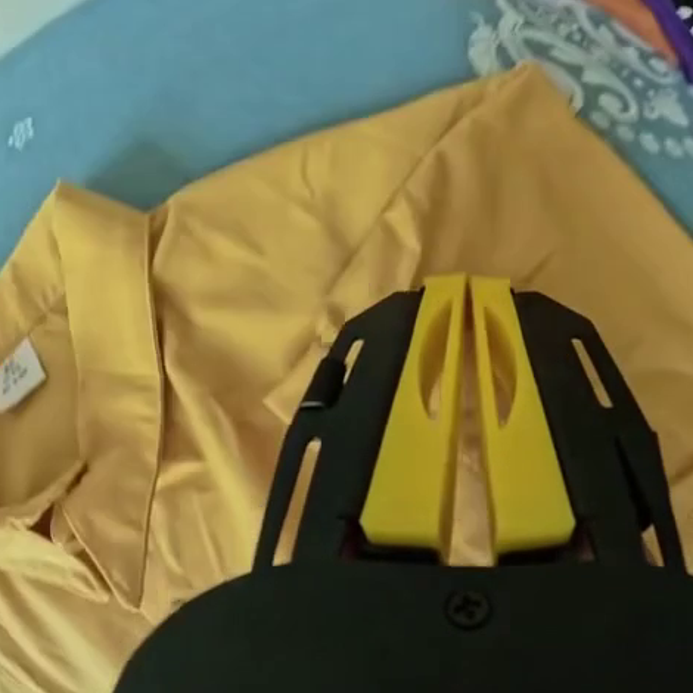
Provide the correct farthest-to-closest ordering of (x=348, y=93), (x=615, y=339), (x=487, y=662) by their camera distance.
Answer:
1. (x=348, y=93)
2. (x=615, y=339)
3. (x=487, y=662)

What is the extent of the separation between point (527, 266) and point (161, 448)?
0.833 ft

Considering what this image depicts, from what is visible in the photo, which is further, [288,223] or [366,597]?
[288,223]

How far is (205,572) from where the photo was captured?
231 mm

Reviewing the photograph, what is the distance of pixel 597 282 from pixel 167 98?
0.377 meters

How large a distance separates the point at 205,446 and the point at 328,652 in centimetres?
20.6

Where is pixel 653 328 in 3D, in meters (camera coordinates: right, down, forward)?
(0.214, -0.008, 0.236)

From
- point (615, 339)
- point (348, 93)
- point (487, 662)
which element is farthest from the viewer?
point (348, 93)

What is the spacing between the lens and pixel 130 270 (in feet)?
0.788

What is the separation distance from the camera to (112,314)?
241 mm

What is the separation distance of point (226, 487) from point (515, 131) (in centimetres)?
31.1

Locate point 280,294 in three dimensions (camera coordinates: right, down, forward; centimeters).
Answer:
(-4.1, -3.1, 25.5)

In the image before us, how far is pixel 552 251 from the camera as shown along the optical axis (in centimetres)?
25.2

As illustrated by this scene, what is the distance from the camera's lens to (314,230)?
260mm

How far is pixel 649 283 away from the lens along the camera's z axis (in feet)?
0.794

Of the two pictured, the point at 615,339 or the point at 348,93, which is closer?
the point at 615,339

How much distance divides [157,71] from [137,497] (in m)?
0.338

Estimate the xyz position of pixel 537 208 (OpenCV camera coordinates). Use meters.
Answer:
(0.132, -0.097, 0.257)

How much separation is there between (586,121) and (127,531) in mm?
465

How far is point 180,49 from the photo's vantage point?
0.316 m

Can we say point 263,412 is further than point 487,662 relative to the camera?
Yes

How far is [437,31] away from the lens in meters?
0.321

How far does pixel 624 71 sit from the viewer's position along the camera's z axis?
315 mm
